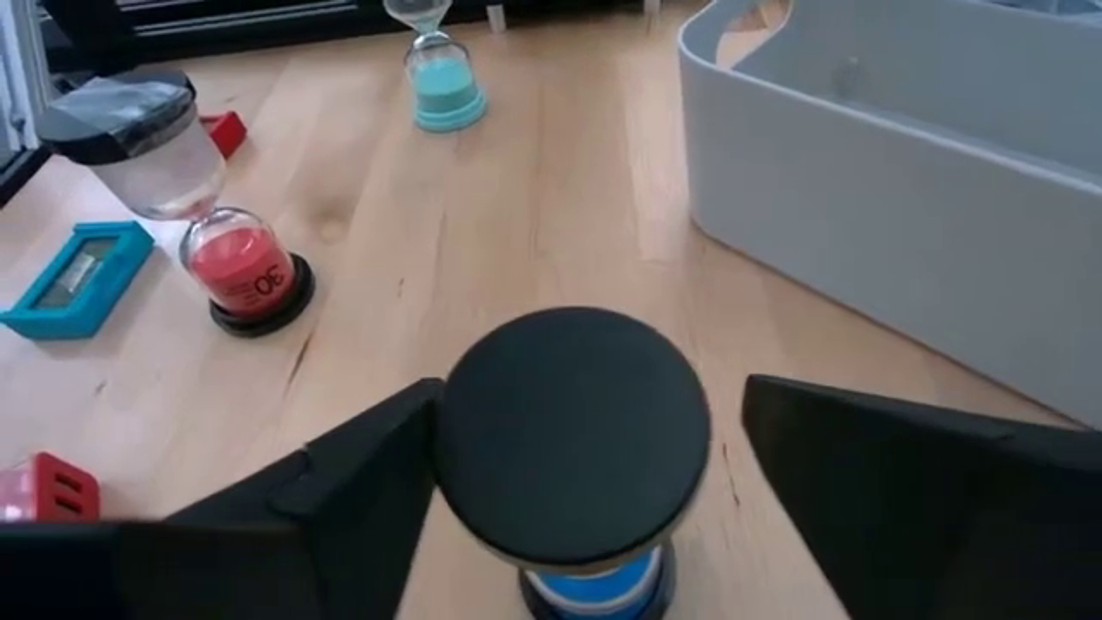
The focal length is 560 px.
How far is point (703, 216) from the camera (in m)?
0.24
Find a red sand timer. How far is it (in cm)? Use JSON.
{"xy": [121, 126], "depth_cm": 17.0}
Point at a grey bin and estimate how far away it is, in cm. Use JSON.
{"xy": [892, 138], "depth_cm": 15.3}
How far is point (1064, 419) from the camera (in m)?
0.18
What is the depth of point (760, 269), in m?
0.23
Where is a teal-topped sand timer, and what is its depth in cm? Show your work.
Pixel: (450, 109)
Endpoints: (407, 69), (467, 52)
Size in pixels = √((467 - 407)² + (69 - 52)²) = 62 px
True size ≈ 3.4 cm
Depth = focal length × true size / size in pixels = 560 × 3.4 / 62 = 30.7 cm
